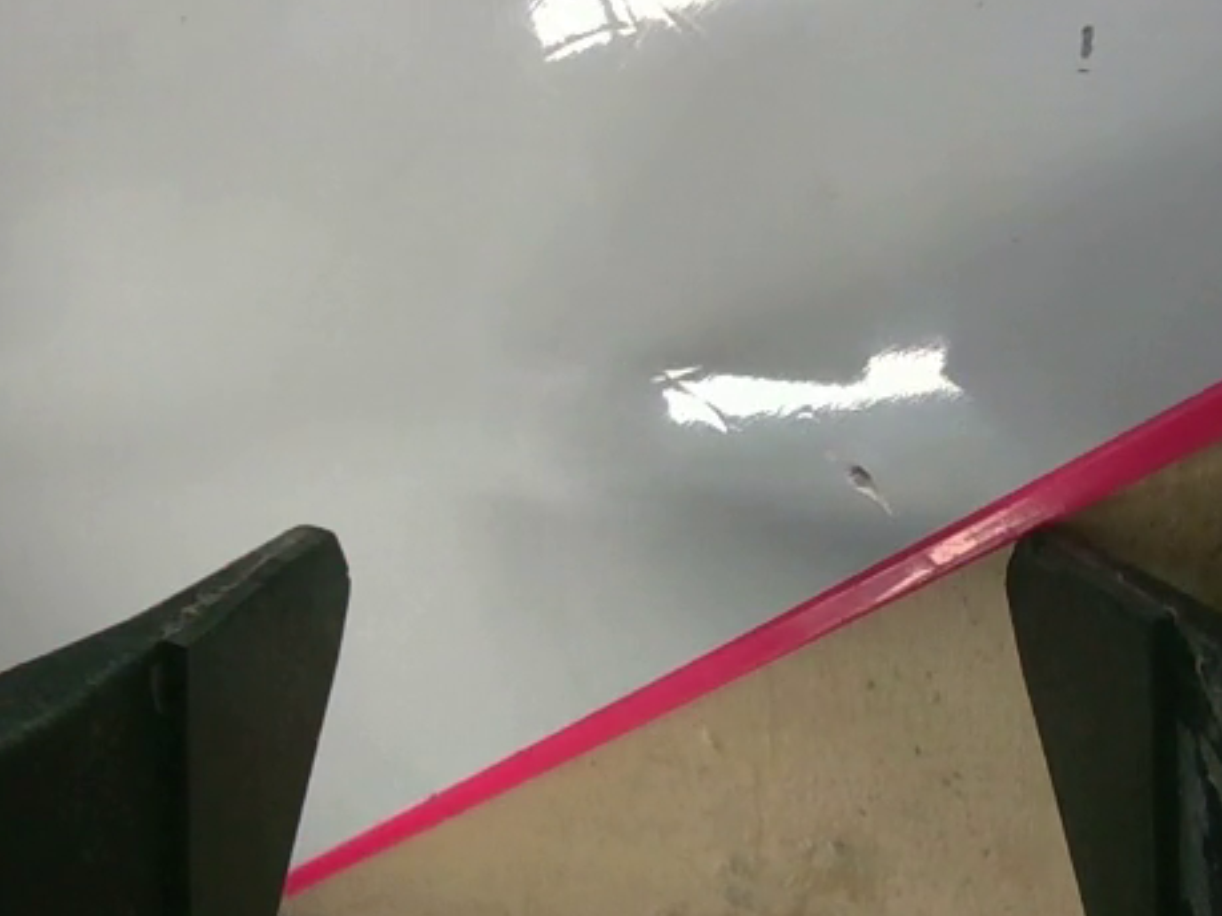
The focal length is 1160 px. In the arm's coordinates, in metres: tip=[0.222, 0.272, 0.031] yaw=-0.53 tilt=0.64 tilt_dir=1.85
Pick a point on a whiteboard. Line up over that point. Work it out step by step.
Whiteboard: at (565, 182)
Spot straight below the gripper: (761, 552)
Error right in the image ≈ -0.027 m
Error up in the image ≈ 0.052 m
Image right, in the arm's axes = (cos(yaw), sin(yaw)) = (cos(-0.53), sin(-0.53)) = (0.863, -0.506)
Image up, in the arm's axes = (-sin(yaw), cos(yaw)) = (0.506, 0.863)
Move = error right × image right + error up × image up = -0.027 × (0.863, -0.506) + 0.052 × (0.506, 0.863) = (0.003, 0.059) m
Target = tip + move = (0.222, 0.272) + (0.003, 0.059) = (0.225, 0.331) m
Length of the move = √(0.003² + 0.059²) = 0.059 m
Lined up before moving (within 0.02 m)? 0.059 ≥ 0.02, so no
